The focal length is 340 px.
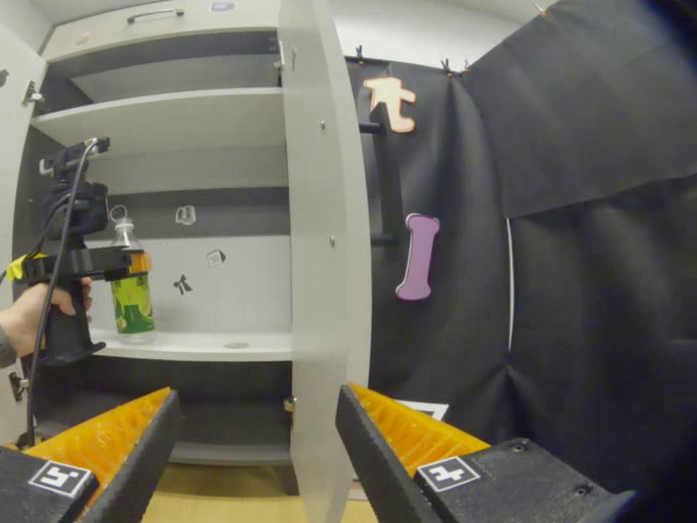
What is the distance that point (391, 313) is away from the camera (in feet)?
3.375

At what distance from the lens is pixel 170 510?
34.7 cm

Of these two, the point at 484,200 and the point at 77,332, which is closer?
the point at 77,332

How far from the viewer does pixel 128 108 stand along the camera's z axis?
40.9cm

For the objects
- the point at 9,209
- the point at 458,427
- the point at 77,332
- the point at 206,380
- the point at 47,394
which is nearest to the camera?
the point at 77,332

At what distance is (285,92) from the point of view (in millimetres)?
434

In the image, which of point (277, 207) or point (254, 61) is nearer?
point (254, 61)

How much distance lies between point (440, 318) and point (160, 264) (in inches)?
33.79

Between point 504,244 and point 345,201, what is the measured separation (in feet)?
3.416

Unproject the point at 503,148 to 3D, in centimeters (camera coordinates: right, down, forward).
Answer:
(57.7, -43.0, 103.5)

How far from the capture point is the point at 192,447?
0.460 metres

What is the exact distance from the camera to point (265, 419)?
2.018ft

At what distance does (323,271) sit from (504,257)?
3.279 feet

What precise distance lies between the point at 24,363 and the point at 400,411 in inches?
23.52

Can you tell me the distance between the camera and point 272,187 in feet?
2.311

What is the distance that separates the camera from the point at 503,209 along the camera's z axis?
1083 millimetres

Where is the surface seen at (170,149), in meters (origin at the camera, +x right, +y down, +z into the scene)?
(-0.383, -0.292, 0.631)

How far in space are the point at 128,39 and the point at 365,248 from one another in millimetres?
605

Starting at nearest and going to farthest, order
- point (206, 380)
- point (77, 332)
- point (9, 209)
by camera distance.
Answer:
point (77, 332), point (9, 209), point (206, 380)

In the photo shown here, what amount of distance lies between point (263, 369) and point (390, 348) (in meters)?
0.455

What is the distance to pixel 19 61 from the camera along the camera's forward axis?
0.239 m

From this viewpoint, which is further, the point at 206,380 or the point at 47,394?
the point at 206,380

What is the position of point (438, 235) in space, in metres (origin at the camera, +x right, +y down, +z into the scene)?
(0.299, -0.093, 1.062)
